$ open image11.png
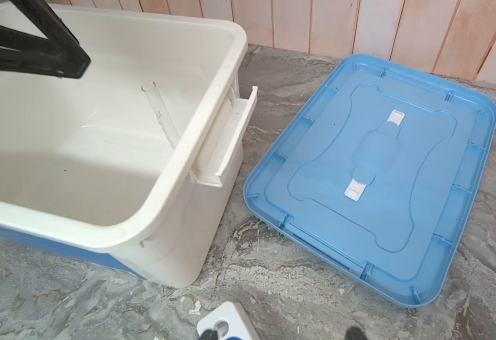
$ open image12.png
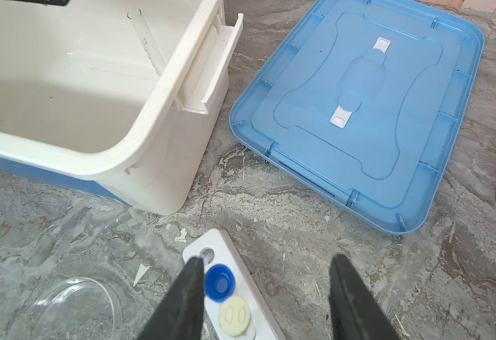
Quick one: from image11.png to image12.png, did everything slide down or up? Up.
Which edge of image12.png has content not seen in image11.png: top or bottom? Bottom.
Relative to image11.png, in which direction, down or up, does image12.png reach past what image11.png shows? Down.
